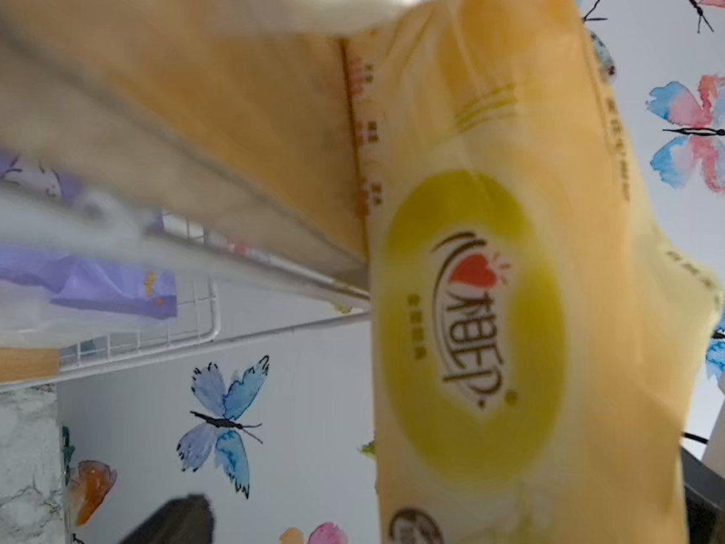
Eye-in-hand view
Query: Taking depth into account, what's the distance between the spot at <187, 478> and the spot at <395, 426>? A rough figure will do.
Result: approximately 67 cm
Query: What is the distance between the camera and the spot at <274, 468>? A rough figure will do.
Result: approximately 68 cm
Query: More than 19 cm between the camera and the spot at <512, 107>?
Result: nope
